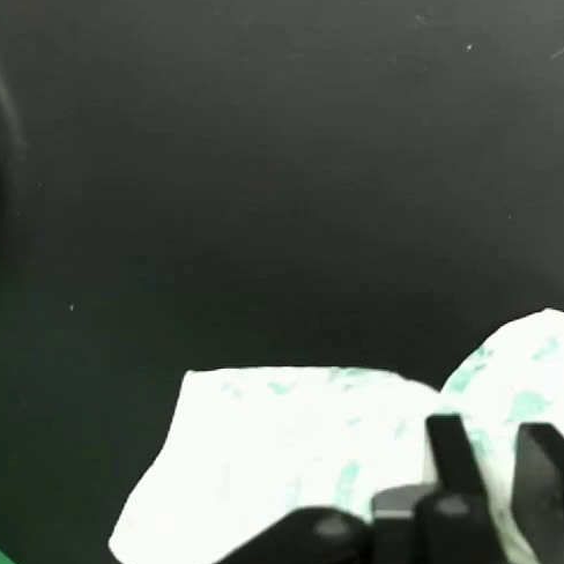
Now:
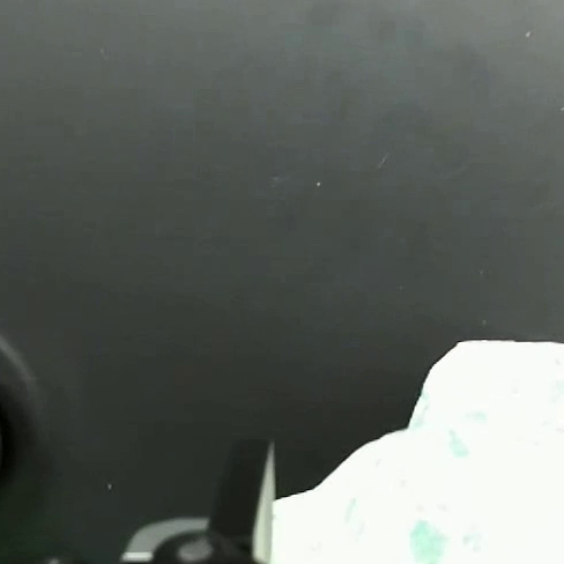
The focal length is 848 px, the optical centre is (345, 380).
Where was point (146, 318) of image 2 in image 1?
[189, 128]
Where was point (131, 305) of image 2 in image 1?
[177, 104]
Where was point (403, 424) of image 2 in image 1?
[440, 377]
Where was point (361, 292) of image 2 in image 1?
[461, 203]
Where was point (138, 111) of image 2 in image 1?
out of view
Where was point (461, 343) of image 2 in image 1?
[549, 310]
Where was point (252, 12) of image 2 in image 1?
out of view
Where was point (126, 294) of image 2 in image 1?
[176, 88]
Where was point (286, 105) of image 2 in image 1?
out of view
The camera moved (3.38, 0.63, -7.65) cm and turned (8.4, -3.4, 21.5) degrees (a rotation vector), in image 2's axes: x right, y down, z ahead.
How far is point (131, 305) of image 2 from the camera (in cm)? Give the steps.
In image 1: (177, 104)
Lens distortion: small
With the camera's turn undone = (177, 104) rotated by (-8.4, 3.4, -21.5) degrees = (169, 303)
Disparity in x = 169 − 131 = 38 px
Pixels from centre = 169 − 345 = -176 px
Depth = (focal length × move right − pixels from centre × move ahead) ÷ disparity = (848 × 3.38 − (-176) × (-7.65)) ÷ 38 = (2866.24 − 1346.4) ÷ 38 = 1519.84 ÷ 38 = 40.0 cm
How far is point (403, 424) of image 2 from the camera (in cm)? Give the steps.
In image 1: (440, 377)
Lens distortion: small
With the camera's turn undone = (440, 377) rotated by (-8.4, 3.4, -21.5) degrees = (507, 455)
Disparity in x = 507 − 403 = 104 px
Pixels from centre = 507 − 345 = 162 px
Depth = (focal length × move right − pixels from centre × move ahead) ÷ disparity = (848 × 3.38 − 162 × (-7.65)) ÷ 104 = (2866.24 − (-1239.3)) ÷ 104 = 4105.54 ÷ 104 = 39.5 cm
